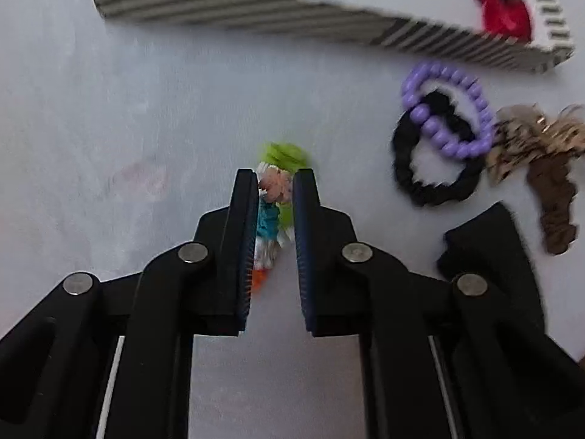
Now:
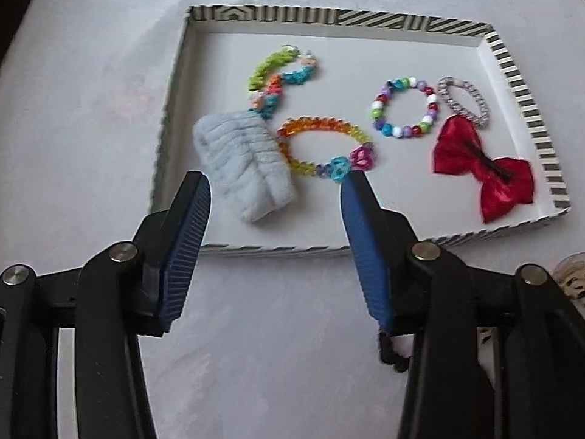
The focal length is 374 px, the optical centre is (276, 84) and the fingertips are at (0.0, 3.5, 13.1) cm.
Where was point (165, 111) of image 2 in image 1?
out of view
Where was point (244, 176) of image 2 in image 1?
out of view
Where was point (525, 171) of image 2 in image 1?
[523, 7]
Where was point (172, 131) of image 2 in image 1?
out of view
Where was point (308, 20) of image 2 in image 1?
out of view
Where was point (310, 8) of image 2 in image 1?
out of view
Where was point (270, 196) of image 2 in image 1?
out of view
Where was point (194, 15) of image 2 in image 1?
out of view
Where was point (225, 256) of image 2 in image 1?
[192, 19]
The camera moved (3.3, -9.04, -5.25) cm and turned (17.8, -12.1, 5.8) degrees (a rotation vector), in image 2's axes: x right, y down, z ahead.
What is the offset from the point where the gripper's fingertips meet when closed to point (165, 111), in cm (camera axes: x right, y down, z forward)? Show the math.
Same point in image 1: out of view, so can't triangulate
Depth by eye: about 27.5 cm
Right of the camera: about -8.4 cm
Down from the camera: about 2.1 cm
From the fingertips = (right, down, depth) - fingertips = (-8.4, 2.1, 27.5) - (0.0, 3.5, 13.1) = (-8.4, -1.4, 14.4) cm
Between the fingers? no
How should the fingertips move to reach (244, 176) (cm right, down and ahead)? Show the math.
Same point in image 1: out of view, so can't triangulate
Depth by eye: about 24.5 cm
Right of the camera: about -2.1 cm
Down from the camera: about 6.2 cm
From the fingertips = (right, down, depth) - fingertips = (-2.1, 6.2, 24.5) - (0.0, 3.5, 13.1) = (-2.1, 2.7, 11.4) cm
Between the fingers? no
